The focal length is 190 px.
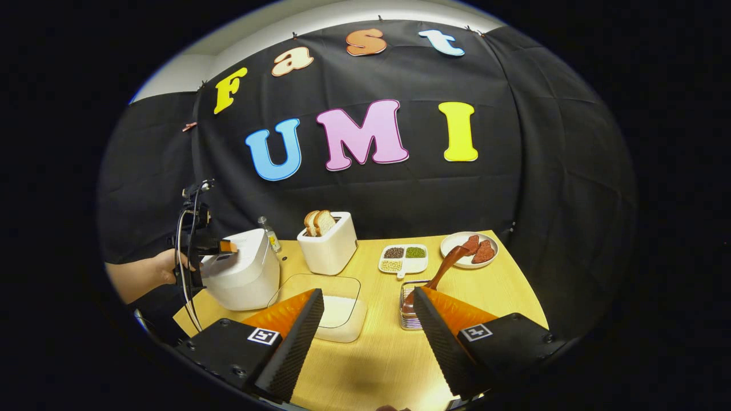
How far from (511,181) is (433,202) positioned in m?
0.453

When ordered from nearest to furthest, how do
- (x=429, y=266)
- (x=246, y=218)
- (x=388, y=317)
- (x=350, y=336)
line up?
(x=350, y=336), (x=388, y=317), (x=429, y=266), (x=246, y=218)

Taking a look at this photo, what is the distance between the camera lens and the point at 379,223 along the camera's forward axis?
2.810 feet

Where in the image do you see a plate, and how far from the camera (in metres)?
[451, 243], 0.604 metres

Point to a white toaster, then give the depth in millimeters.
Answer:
(328,251), 538 millimeters

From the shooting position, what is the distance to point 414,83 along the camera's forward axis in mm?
607

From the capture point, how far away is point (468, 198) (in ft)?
2.522

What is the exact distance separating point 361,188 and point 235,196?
71.5 centimetres

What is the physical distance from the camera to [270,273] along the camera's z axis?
476mm

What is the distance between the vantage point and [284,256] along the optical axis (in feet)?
2.397

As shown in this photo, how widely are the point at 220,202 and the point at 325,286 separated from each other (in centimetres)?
85.3

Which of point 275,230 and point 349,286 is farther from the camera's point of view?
point 275,230

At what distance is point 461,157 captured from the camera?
2.317 ft

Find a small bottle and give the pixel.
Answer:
(267, 230)

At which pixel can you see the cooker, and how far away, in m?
(243, 274), 0.361 m

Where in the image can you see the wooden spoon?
(443,268)

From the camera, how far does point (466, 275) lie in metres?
0.440

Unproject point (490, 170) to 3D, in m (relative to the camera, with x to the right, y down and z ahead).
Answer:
(0.579, -0.207, 0.707)

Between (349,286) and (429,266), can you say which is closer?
(349,286)

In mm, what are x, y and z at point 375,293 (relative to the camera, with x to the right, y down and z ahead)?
(22, 259, 459)

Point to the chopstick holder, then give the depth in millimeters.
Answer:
[409, 317], 303 millimeters

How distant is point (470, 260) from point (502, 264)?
112 millimetres

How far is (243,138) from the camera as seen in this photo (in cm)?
72.5
